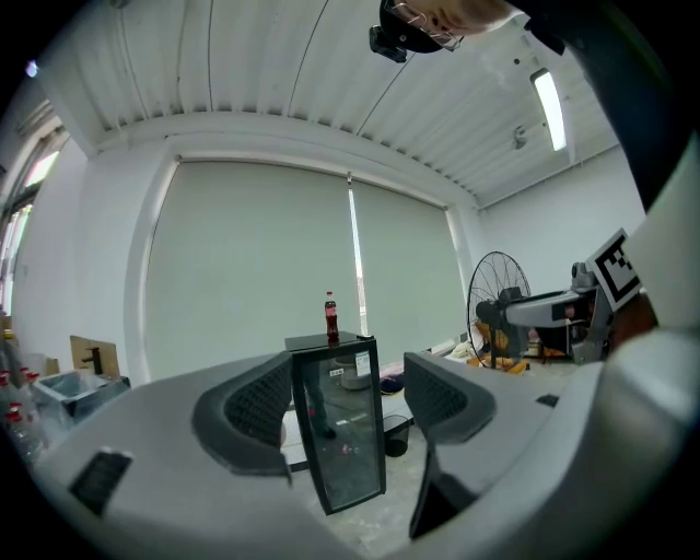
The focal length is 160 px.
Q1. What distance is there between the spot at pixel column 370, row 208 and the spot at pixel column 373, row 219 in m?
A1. ~0.13 metres.

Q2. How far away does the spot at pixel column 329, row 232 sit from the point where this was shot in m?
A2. ~1.36 metres.

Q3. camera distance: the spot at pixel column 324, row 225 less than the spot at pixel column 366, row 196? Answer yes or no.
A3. Yes.

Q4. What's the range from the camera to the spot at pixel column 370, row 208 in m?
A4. ~1.61 metres.

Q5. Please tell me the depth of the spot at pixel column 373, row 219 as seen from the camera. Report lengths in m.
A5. ~1.60 metres.

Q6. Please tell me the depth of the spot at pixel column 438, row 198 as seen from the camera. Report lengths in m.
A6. ~2.11 metres.

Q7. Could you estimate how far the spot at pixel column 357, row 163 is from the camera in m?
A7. ~1.46 metres.

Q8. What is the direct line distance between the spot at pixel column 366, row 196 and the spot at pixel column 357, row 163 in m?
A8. ~0.35 metres.

